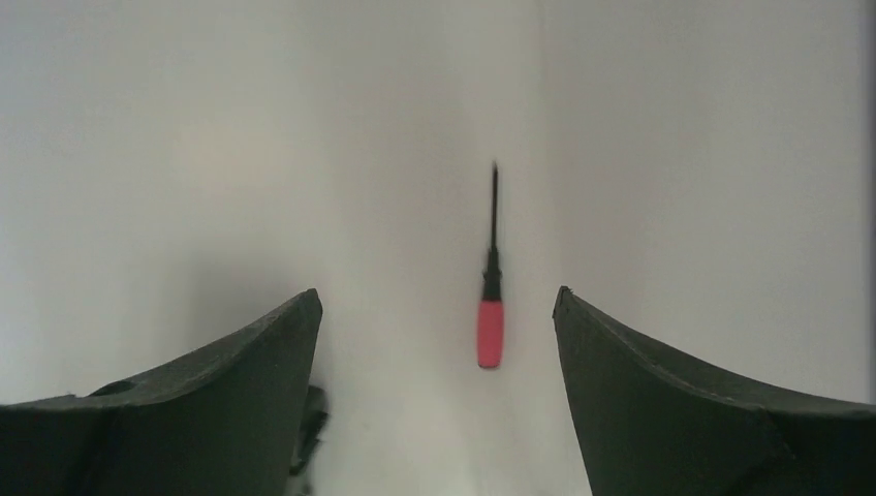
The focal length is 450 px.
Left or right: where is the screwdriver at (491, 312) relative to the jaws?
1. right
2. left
1. right
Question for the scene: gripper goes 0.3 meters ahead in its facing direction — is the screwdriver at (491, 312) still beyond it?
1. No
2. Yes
1. No
